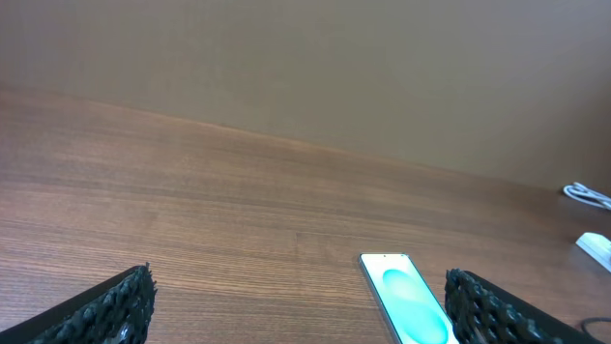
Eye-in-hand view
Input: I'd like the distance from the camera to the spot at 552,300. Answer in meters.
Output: 0.407
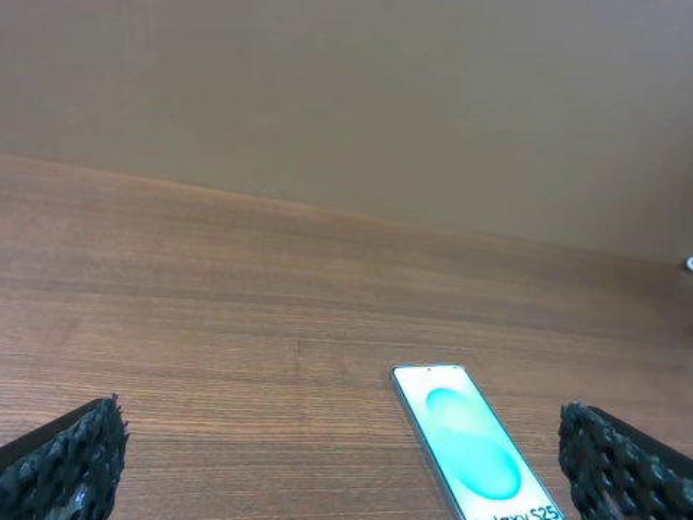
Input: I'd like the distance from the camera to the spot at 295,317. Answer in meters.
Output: 0.418
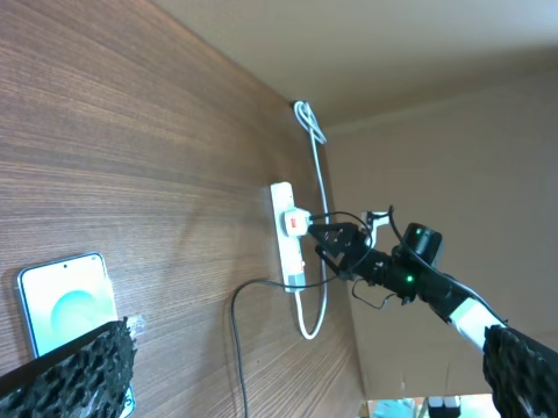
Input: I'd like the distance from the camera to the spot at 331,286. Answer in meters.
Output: 0.932
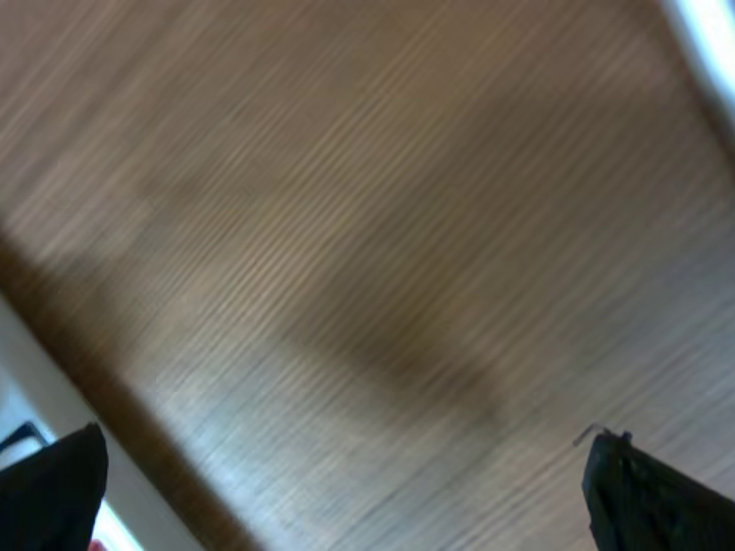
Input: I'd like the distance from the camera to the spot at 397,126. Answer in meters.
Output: 0.127
